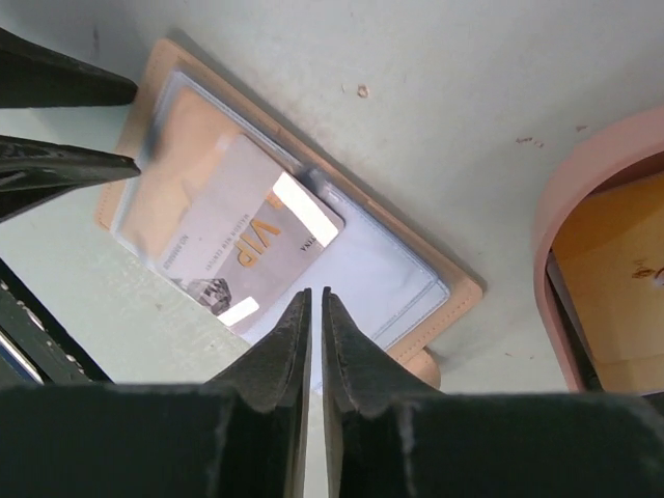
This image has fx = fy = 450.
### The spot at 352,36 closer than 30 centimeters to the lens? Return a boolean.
true

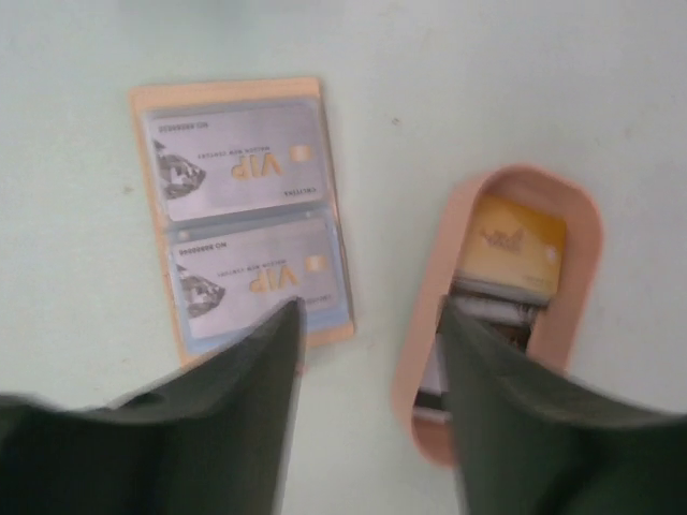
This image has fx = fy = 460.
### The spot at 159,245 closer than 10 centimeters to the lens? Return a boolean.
false

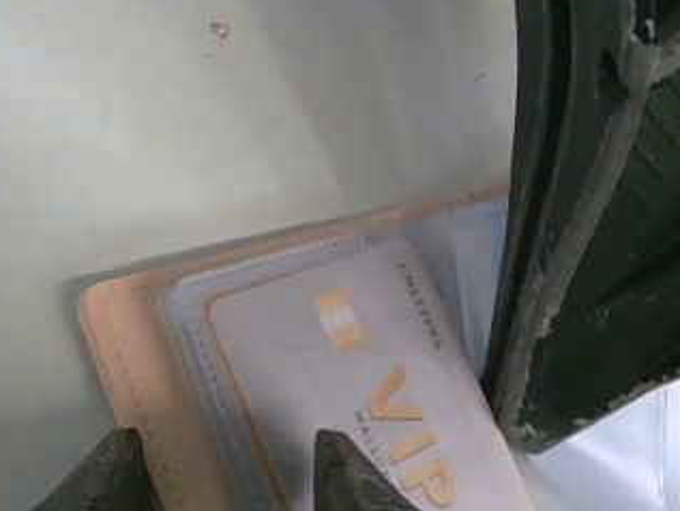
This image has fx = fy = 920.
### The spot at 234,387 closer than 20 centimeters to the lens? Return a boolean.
true

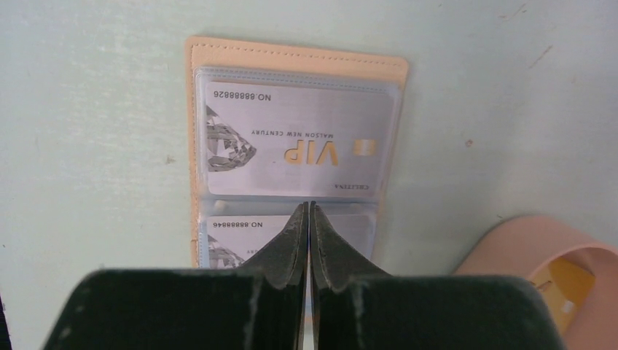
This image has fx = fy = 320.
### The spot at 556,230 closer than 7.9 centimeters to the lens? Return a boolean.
false

